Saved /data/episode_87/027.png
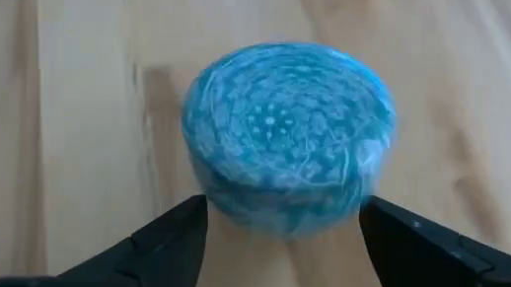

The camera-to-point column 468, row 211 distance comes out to 12.2 cm.
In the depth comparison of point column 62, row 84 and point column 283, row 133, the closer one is point column 283, row 133.
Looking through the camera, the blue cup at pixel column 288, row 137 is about 8.5 cm away.
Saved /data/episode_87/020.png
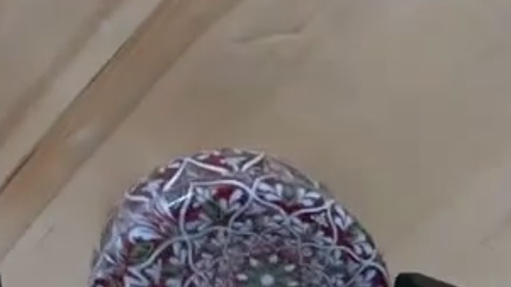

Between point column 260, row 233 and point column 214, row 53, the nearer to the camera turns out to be point column 260, row 233.
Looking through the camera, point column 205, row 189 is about 11.1 cm away.
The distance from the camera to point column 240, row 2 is 14.2 cm.
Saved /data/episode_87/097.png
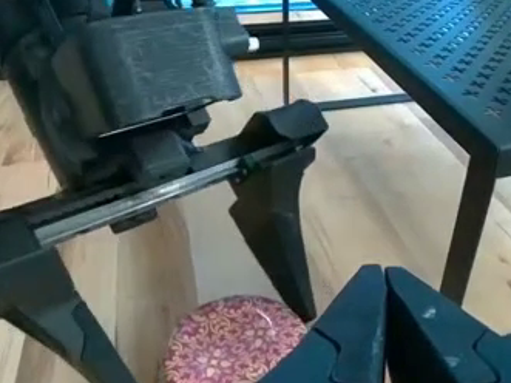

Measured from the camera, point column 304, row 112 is 24.8 cm away.
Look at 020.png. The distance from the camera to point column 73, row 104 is 13.7 cm.
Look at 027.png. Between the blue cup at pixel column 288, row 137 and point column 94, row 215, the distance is 7.9 cm.
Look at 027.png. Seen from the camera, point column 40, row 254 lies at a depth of 11.2 cm.
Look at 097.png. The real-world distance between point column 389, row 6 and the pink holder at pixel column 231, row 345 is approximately 20.8 cm.
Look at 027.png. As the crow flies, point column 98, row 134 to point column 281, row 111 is 7.9 cm.
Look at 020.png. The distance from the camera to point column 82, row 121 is 13.9 cm.
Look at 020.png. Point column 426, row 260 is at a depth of 17.2 cm.
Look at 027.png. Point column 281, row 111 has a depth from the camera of 8.9 cm.
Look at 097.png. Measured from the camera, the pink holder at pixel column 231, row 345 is 21.7 cm away.
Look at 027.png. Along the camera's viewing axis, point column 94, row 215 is 11.7 cm out.
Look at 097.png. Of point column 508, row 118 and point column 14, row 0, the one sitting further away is point column 14, row 0.
